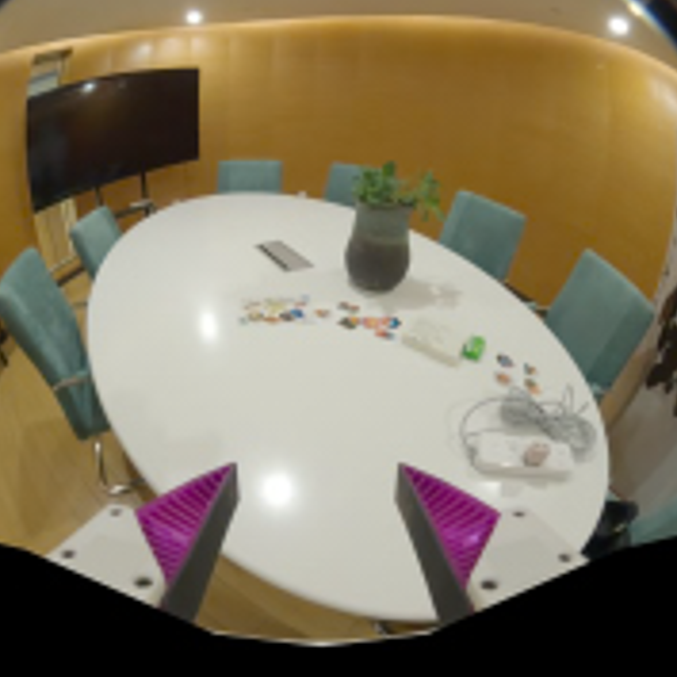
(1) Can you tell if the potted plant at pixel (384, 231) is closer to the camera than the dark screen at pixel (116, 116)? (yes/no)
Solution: yes
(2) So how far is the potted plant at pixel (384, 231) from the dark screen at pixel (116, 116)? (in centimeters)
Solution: Roughly 263.8cm in a straight line.
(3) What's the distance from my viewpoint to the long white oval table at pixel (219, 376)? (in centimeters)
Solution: The long white oval table at pixel (219, 376) sits about 70.0cm away.
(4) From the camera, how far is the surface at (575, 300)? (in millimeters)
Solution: That's 1166mm.
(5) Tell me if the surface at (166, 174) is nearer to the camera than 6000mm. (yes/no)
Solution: yes
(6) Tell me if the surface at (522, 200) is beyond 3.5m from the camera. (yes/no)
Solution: no
